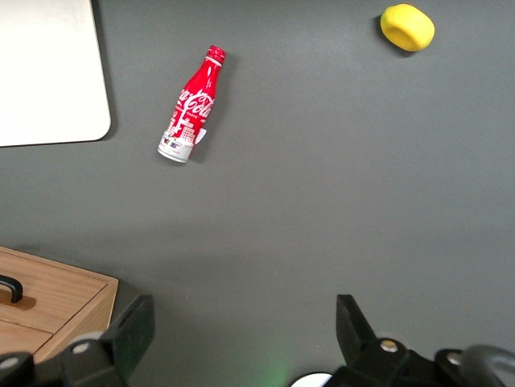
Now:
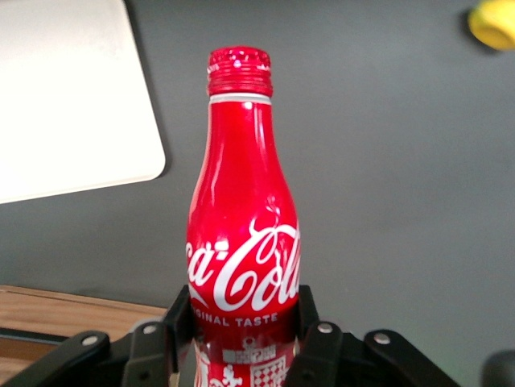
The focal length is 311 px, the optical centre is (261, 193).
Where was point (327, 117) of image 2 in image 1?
[258, 97]
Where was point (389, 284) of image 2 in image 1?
[318, 270]
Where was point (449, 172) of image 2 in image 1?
[372, 160]
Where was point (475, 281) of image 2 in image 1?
[405, 276]
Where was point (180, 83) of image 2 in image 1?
[130, 56]
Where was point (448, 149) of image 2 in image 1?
[370, 138]
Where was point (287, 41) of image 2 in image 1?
[224, 28]
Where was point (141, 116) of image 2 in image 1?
[93, 82]
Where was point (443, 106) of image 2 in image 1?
[364, 97]
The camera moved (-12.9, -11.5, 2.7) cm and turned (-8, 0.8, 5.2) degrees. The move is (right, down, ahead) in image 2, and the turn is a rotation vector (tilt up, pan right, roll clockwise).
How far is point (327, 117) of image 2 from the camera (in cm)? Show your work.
Match in image 1: (258, 97)
Lens distortion: small
Corrected for the turn = (258, 97) rotated by (8, -0.8, -5.2) degrees = (242, 48)
Disparity in x = 242 - 327 = -85 px
Pixels from centre = 242 - 261 = -19 px
Depth = (focal length * move right - pixels from centre * move ahead) / disparity = (311 * (-12.9) - (-19) * 2.7) / (-85) = (-4011.9 - (-51.3)) / (-85) = -3960.6 / (-85) = 46.6 cm
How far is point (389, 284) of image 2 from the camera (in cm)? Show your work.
Match in image 1: (318, 270)
Lens distortion: small
Corrected for the turn = (318, 270) rotated by (8, -0.8, -5.2) degrees = (317, 220)
Disparity in x = 317 - 389 = -72 px
Pixels from centre = 317 - 261 = 56 px
Depth = (focal length * move right - pixels from centre * move ahead) / disparity = (311 * (-12.9) - 56 * 2.7) / (-72) = (-4011.9 - 151.2) / (-72) = -4163.1 / (-72) = 57.8 cm
